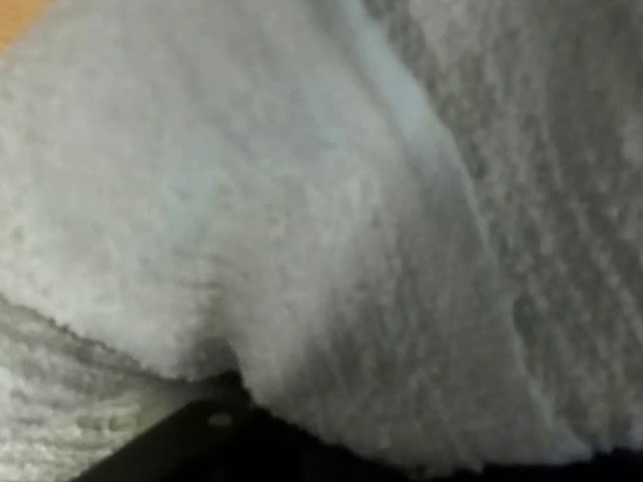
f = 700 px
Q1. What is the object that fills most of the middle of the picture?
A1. A piece of gray fabric

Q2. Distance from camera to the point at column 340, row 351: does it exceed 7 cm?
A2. yes

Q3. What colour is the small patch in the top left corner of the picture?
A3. Orange-brown

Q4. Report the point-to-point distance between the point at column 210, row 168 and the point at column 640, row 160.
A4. 6.1 cm

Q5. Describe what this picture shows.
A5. A blurry close-up of folded, textured grayish cloth, with a dark shape along the bottom edge and a small patch of orange-brown in the top left corner.

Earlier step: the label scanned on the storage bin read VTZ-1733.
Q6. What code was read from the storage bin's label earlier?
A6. VTZ-1733

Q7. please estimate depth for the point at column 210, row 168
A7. 10.5 cm

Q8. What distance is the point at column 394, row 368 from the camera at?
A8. 10.2 cm

